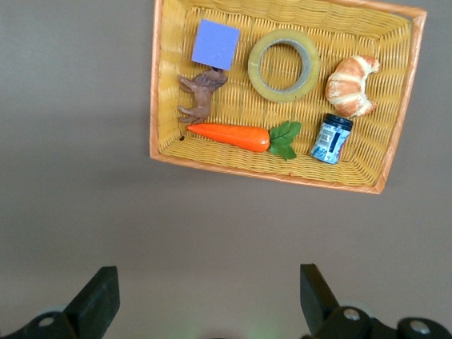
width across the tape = 111 mm
